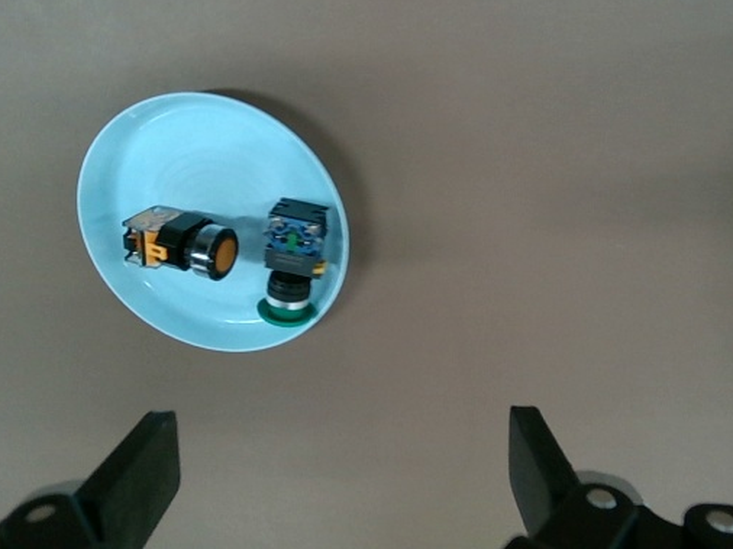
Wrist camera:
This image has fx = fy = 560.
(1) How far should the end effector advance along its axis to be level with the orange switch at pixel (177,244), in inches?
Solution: 7 inches
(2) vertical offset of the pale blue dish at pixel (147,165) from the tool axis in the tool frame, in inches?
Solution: up by 3 inches
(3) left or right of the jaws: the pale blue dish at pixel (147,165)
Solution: left
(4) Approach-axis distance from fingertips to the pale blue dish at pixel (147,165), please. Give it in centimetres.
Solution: 22 centimetres
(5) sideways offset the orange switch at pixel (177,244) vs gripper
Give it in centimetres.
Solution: left by 12 centimetres
